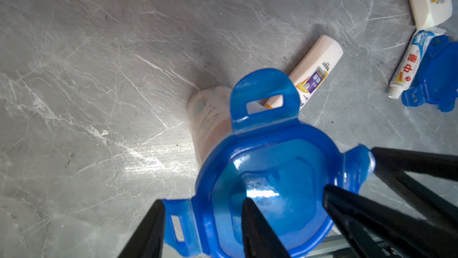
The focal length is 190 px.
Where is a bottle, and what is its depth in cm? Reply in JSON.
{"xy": [308, 75], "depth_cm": 22.2}
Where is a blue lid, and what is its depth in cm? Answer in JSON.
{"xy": [275, 163], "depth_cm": 9.6}
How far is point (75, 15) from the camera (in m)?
0.190
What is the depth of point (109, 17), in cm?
19.6
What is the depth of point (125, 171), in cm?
23.6
